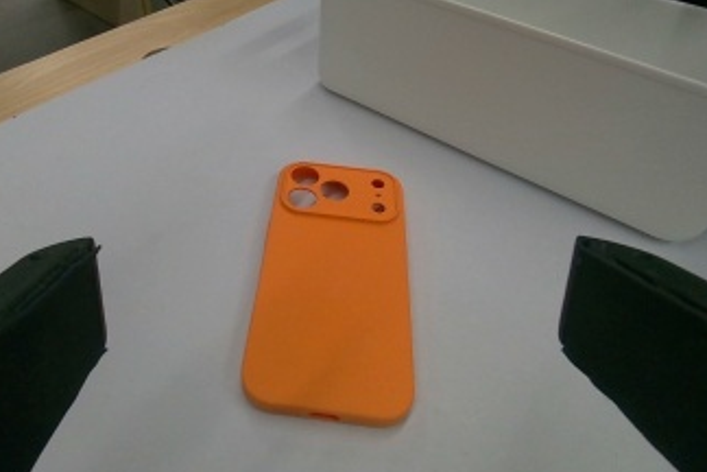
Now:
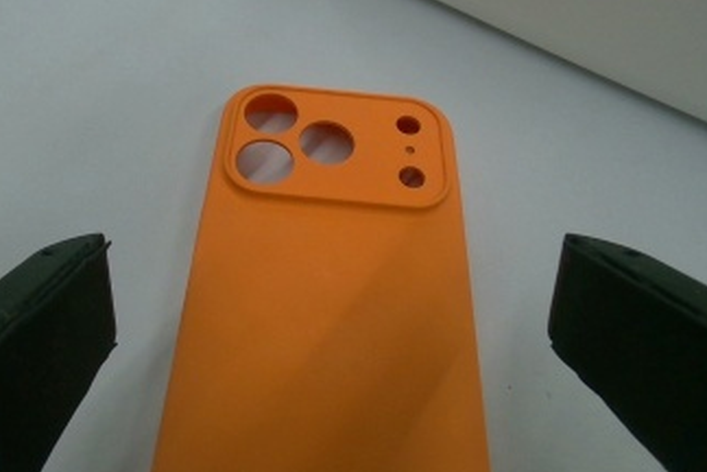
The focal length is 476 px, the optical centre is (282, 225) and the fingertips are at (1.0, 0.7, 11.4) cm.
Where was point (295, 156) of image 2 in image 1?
[318, 196]
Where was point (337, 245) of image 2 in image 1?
[339, 237]
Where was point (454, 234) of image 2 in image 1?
[400, 236]
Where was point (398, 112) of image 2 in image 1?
[372, 177]
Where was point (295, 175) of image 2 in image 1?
[318, 205]
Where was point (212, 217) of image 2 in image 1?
[275, 224]
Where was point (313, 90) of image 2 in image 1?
[327, 165]
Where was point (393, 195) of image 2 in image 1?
[369, 215]
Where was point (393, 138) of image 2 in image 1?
[369, 189]
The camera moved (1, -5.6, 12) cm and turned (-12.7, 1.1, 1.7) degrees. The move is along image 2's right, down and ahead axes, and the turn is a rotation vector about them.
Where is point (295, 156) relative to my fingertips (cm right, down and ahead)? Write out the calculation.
In image 1: (318, 196)
Lens distortion: small
With the camera's turn undone = (318, 196) rotated by (12.7, -1.1, -1.7) degrees = (308, 86)
Parallax in y = 86 - 156 = -70 px
Pixels from centre = 86 - 225 = -139 px
Depth = (focal length * move down - pixels from centre * move ahead) / parallax = (476 * (-5.6) - (-139) * 12) / (-70) = (-2665.6 - (-1668)) / (-70) = -997.6 / (-70) = 14.3 cm
Right of the camera = (x - centre x) * depth / focal length = (295 - 282) * 14.3 / 476 = 0.4 cm
Down from the camera = (y - centre y) * depth / focal length = (156 - 225) * 14.3 / 476 = -2.1 cm
Offset = (right, down, depth) - fingertips = (0.4, -2.1, 14.3) - (1.0, 0.7, 11.4) = (-0.6, -2.8, 2.9) cm
Is that point where the fingertips would close? no
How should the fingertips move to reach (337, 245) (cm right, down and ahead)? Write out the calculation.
In image 1: (339, 237)
Lens distortion: small
With the camera's turn undone = (339, 237) rotated by (12.7, -1.1, -1.7) degrees = (329, 129)
Parallax in y = 129 - 245 = -116 px
Pixels from centre = 129 - 225 = -96 px
Depth = (focal length * move down - pixels from centre * move ahead) / parallax = (476 * (-5.6) - (-96) * 12) / (-116) = (-2665.6 - (-1152)) / (-116) = -1513.6 / (-116) = 13.0 cm
Right of the camera = (x - centre x) * depth / focal length = (337 - 282) * 13.0 / 476 = 1.5 cm
Down from the camera = (y - centre y) * depth / focal length = (245 - 225) * 13.0 / 476 = 0.5 cm
Offset = (right, down, depth) - fingertips = (1.5, 0.5, 13.0) - (1.0, 0.7, 11.4) = (0.5, -0.2, 1.6) cm
Is that point where the fingertips would close? no
